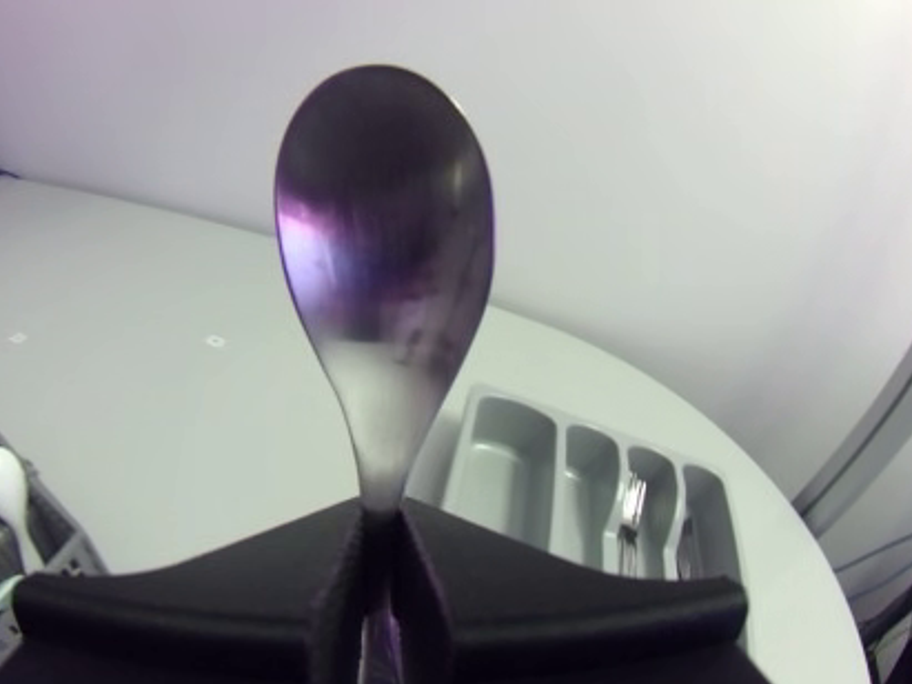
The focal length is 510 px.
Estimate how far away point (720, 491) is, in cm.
41.0
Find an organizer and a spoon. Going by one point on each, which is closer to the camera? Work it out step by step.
Organizer: pixel (538, 476), depth ≈ 42.2 cm
Spoon: pixel (380, 167), depth ≈ 7.4 cm
Depths: 7.4 < 42.2
Answer: spoon
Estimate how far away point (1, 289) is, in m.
0.51
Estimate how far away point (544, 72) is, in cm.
51.7
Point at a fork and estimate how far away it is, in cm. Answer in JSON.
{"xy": [626, 507], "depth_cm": 42.5}
